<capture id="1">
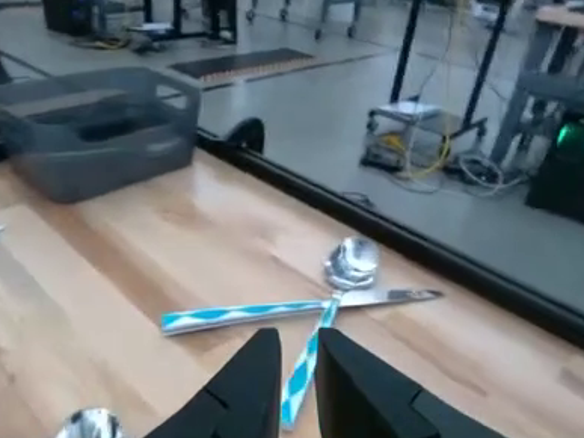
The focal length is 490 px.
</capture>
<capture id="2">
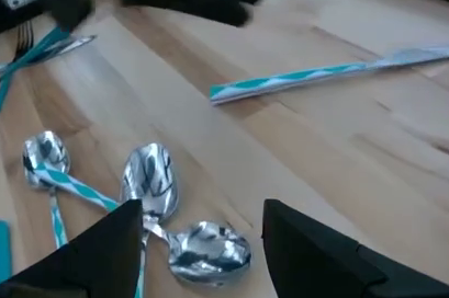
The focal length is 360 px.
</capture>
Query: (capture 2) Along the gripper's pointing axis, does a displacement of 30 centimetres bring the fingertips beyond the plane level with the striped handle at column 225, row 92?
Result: Yep.
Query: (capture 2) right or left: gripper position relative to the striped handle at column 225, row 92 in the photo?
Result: Left.
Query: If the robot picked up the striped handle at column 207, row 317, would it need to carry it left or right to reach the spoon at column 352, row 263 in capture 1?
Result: Right.
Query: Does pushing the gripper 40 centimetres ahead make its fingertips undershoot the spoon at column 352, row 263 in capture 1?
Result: Nope.
